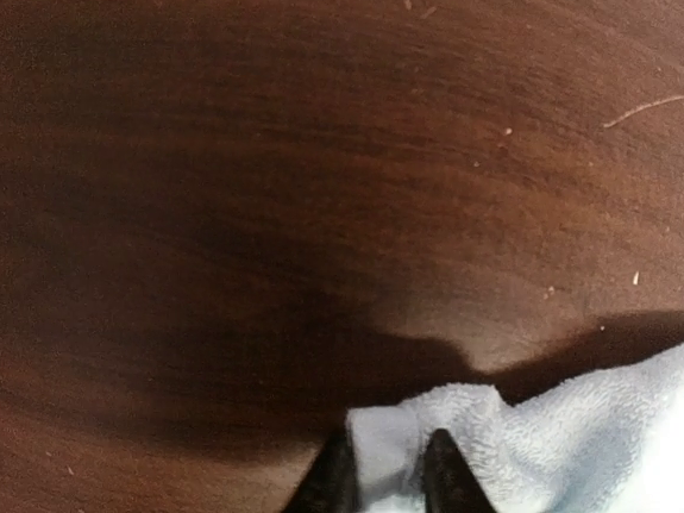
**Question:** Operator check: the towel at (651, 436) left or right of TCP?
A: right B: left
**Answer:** A

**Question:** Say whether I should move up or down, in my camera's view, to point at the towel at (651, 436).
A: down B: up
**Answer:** A

